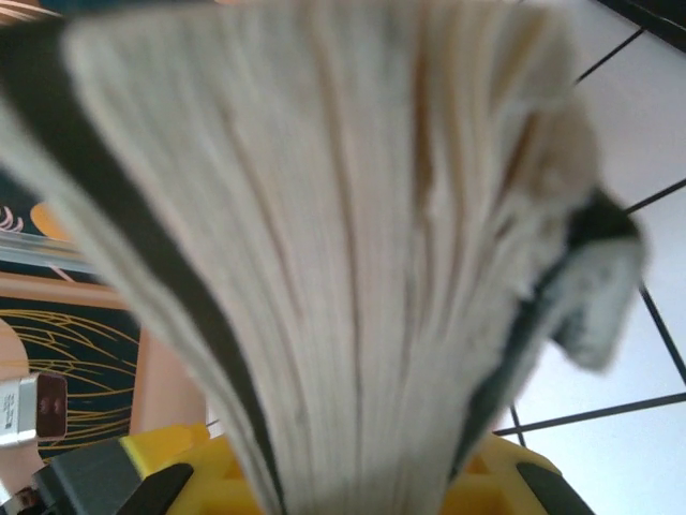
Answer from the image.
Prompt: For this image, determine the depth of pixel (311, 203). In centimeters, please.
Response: 5.0

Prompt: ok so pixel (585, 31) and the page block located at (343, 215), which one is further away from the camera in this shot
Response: pixel (585, 31)

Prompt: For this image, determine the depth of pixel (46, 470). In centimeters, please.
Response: 22.6

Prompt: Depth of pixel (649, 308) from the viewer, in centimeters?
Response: 22.4

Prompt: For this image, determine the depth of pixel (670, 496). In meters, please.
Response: 0.203

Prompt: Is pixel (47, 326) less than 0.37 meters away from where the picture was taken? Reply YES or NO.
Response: NO

